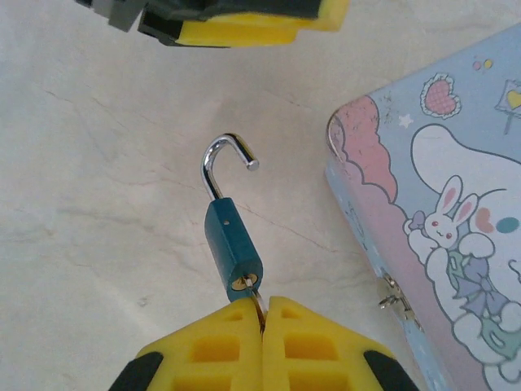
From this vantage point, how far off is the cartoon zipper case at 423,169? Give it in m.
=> Its depth is about 0.129 m.
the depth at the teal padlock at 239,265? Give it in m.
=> I'd say 0.093 m.
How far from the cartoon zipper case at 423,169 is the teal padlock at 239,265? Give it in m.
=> Approximately 0.087 m.
